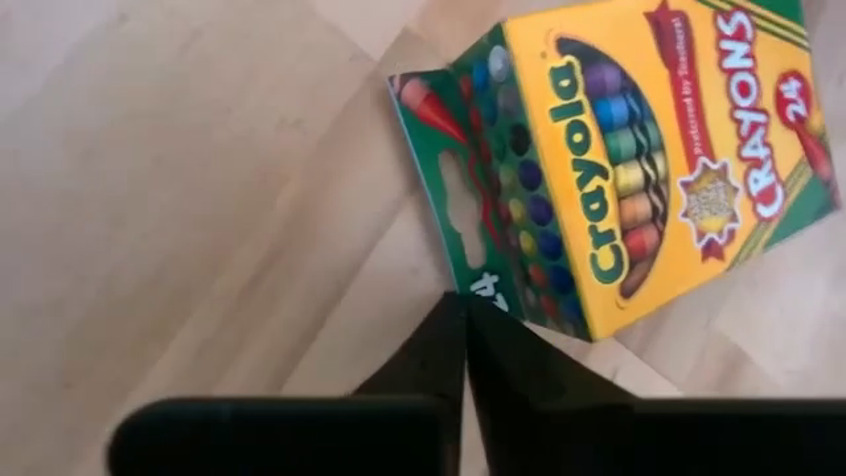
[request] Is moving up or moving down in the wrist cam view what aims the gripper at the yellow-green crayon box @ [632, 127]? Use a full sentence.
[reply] Aiming the end effector at the yellow-green crayon box requires, in the camera image, a move up.
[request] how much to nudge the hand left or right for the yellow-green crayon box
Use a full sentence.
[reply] Relative to the jaws, the side-to-side position of the yellow-green crayon box is 3.5 cm right.
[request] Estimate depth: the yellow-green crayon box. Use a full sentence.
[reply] The camera is separated from the yellow-green crayon box by 9.4 cm.
